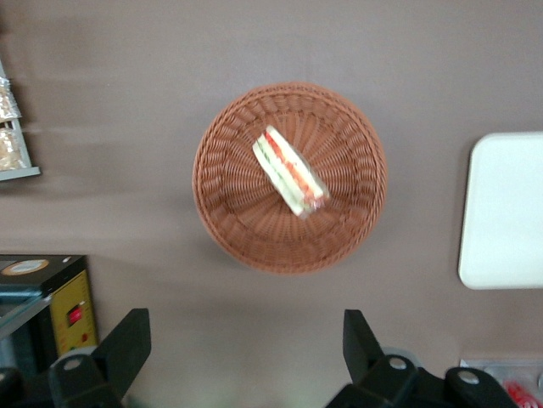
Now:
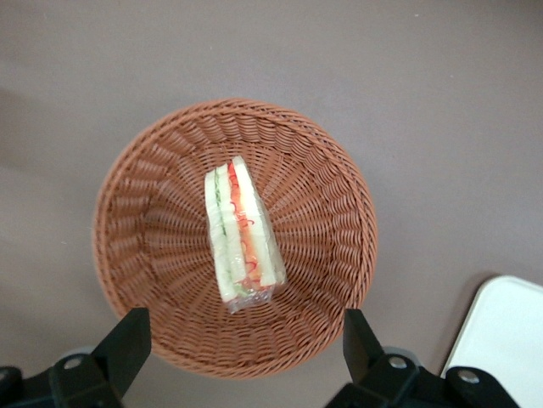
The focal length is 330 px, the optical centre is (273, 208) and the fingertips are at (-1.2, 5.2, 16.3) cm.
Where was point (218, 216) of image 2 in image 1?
[272, 169]
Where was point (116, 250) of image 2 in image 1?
[215, 216]
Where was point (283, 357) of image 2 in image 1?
[346, 245]
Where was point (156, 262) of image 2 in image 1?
[241, 217]
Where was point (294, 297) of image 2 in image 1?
[340, 206]
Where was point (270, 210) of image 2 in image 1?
[302, 153]
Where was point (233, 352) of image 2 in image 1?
[313, 253]
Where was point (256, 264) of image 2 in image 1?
[307, 187]
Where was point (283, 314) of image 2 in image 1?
[337, 220]
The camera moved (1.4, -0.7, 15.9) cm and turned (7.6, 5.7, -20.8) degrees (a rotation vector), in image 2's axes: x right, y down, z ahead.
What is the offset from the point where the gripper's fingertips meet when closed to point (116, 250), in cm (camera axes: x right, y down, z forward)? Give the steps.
Same point in image 1: (215, 216)
Lens distortion: small
Corrected for the turn = (215, 216) rotated by (-7.6, -5.7, 20.8) degrees = (173, 232)
Shift in x = 173 - 116 = 57 px
Pixels from centre = 173 - 273 = -100 px
Depth = (focal length * move right - pixels from centre * move ahead) / shift = (330 * 1.4 - (-100) * 15.9) / 57 = (462 - (-1590)) / 57 = 2052 / 57 = 36.0 cm
Right of the camera ≈ -17.3 cm
Down from the camera ≈ 4.6 cm
From the fingertips = (right, down, depth) - fingertips = (-17.3, 4.6, 36.0) - (-1.2, 5.2, 16.3) = (-16.1, -0.6, 19.7) cm
Between the fingers? no
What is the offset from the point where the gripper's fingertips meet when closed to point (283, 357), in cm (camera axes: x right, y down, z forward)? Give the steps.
Same point in image 1: (346, 245)
Lens distortion: small
Corrected for the turn = (346, 245) rotated by (-7.6, -5.7, 20.8) degrees = (288, 307)
Shift in y = 307 - 357 = -50 px
Pixels from centre = 307 - 208 = 99 px
Depth = (focal length * move down - pixels from centre * move ahead) / shift = (330 * (-0.7) - 99 * 15.9) / (-50) = (-231 - 1574.1) / (-50) = -1805.1 / (-50) = 36.1 cm
Right of the camera = (x - centre x) * depth / focal length = (283 - 273) * 36.1 / 330 = 1.1 cm
Down from the camera = (y - centre y) * depth / focal length = (357 - 208) * 36.1 / 330 = 16.3 cm
From the fingertips = (right, down, depth) - fingertips = (1.1, 16.3, 36.1) - (-1.2, 5.2, 16.3) = (2.3, 11.1, 19.8) cm
Between the fingers? no
